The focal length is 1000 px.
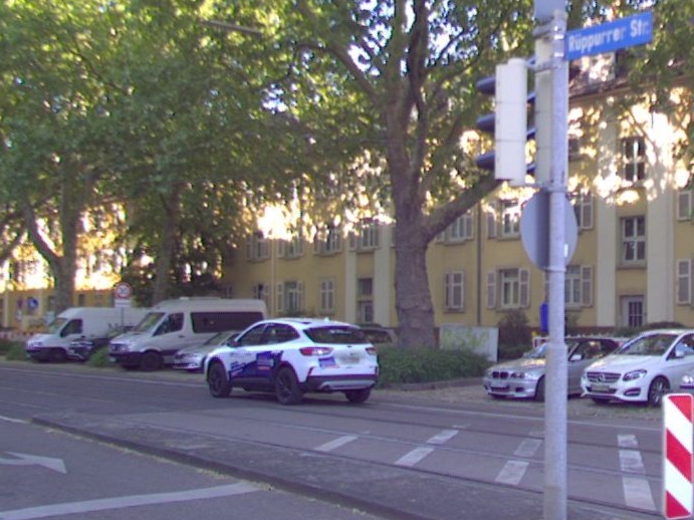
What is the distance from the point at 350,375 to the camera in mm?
18548

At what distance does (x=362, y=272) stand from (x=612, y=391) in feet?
101

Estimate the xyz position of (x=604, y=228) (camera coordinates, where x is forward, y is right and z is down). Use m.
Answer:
(37.00, 9.71, -1.18)

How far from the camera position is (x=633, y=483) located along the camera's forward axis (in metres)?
9.58

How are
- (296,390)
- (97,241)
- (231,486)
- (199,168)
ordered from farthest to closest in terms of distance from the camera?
(97,241)
(199,168)
(296,390)
(231,486)

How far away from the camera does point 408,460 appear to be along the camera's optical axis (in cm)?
1206

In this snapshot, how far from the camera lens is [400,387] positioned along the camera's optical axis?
18907 millimetres

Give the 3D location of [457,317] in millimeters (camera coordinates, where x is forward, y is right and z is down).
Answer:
(44120, 4909, 2487)

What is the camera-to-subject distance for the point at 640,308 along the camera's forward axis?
35751 mm

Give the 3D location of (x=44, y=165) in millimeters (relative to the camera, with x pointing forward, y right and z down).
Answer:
(35111, -9539, -2937)

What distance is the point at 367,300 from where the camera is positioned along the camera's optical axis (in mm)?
50246

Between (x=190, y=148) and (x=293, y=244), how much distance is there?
22640 mm

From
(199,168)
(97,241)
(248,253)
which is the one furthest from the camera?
(97,241)

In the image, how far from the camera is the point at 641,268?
117ft

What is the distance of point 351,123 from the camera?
118 ft

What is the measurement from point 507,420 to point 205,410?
6423 mm

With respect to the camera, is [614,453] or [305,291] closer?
[614,453]

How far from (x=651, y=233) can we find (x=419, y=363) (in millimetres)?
13127

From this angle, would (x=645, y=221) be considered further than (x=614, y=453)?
Yes

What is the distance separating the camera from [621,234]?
3641cm

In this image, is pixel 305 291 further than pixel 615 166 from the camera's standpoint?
Yes

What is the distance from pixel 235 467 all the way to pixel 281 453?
2.29m

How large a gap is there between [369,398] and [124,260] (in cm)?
5586
